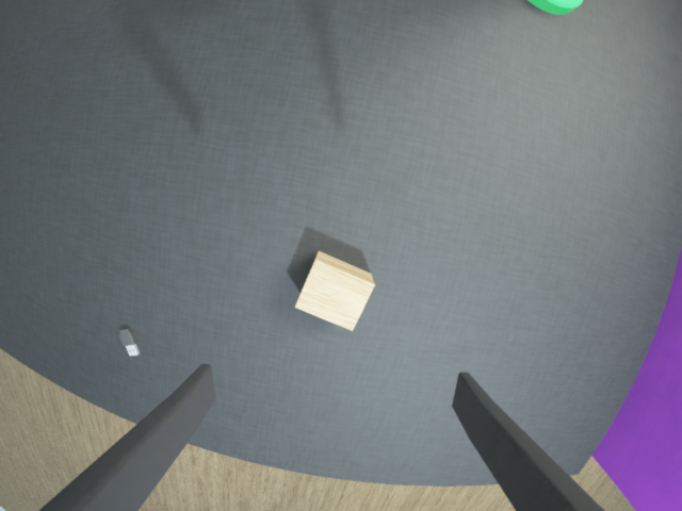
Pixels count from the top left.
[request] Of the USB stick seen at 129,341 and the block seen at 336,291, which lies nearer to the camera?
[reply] The block.
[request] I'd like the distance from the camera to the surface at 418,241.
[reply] 264 millimetres.
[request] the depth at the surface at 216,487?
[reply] 1216 millimetres.
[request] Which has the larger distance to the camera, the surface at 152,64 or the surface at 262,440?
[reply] The surface at 262,440.
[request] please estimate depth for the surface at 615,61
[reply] 223 millimetres.
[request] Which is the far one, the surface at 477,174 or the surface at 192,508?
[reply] The surface at 192,508.
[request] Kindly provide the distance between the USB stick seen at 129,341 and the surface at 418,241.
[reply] 294 millimetres.
